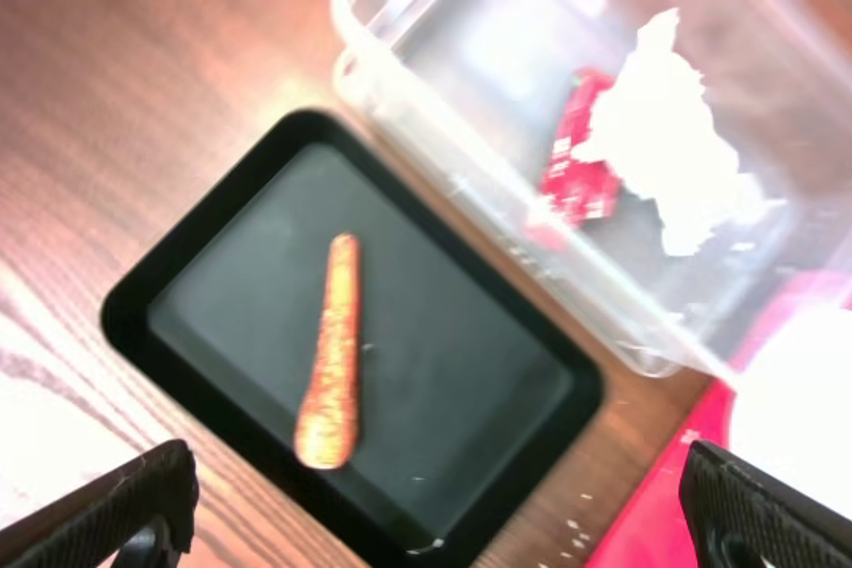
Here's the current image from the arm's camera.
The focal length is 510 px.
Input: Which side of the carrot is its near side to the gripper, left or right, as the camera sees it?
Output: Right
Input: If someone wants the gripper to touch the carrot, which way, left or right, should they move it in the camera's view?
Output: Left
